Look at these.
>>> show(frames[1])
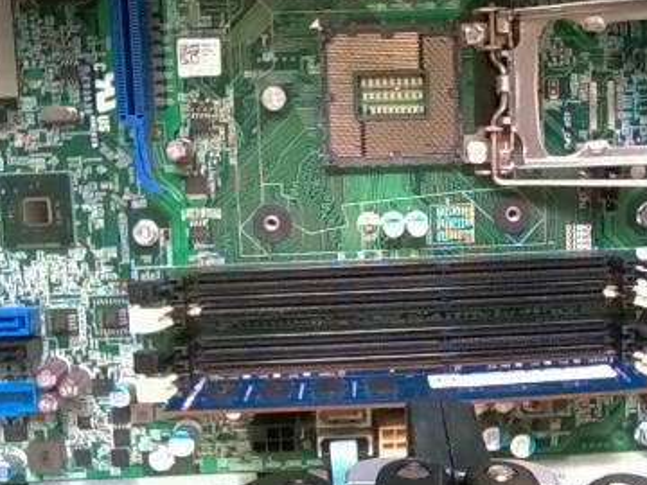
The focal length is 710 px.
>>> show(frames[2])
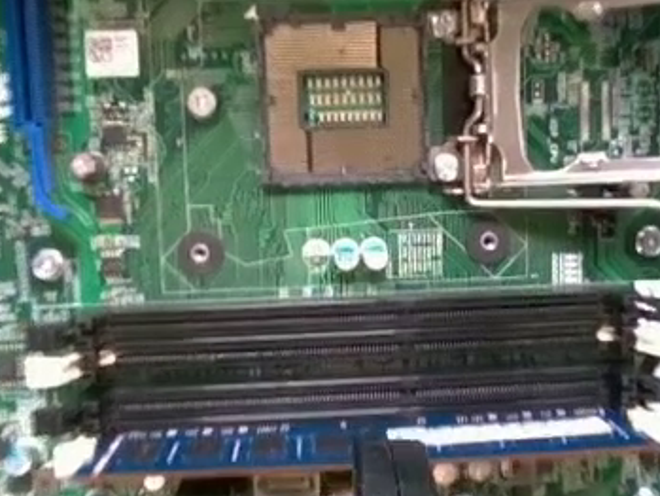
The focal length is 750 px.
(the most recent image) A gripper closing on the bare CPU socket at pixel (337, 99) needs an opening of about 1.6 inches.
